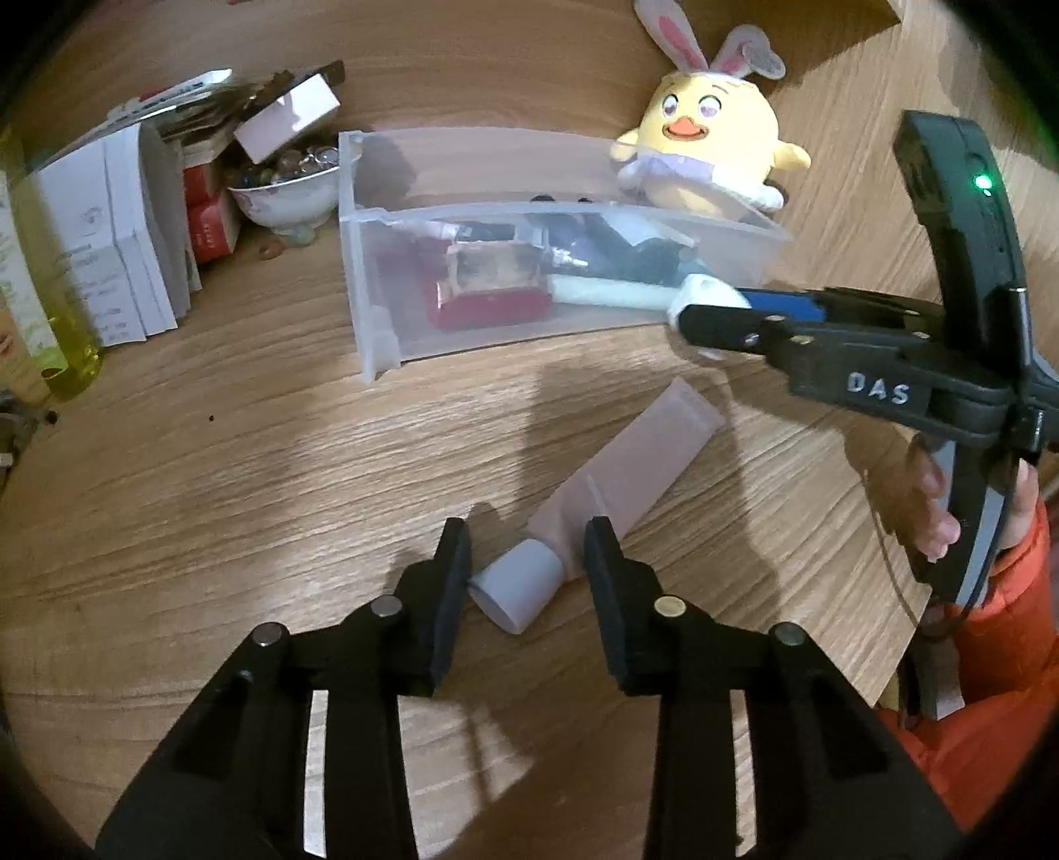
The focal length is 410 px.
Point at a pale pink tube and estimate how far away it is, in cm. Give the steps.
Location: (619, 485)
Endpoints: (569, 478), (624, 536)
Apparent size = sqrt((624 - 569)^2 + (536 - 478)^2) = 80 px
Real size ≈ 2.8 cm
Depth = focal length * real size / apparent size = 410 * 2.8 / 80 = 14.3 cm
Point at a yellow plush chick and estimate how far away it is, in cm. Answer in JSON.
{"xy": [711, 118], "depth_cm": 26.4}
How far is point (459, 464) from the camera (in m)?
0.15
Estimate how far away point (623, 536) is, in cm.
13.6
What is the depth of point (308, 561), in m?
0.12
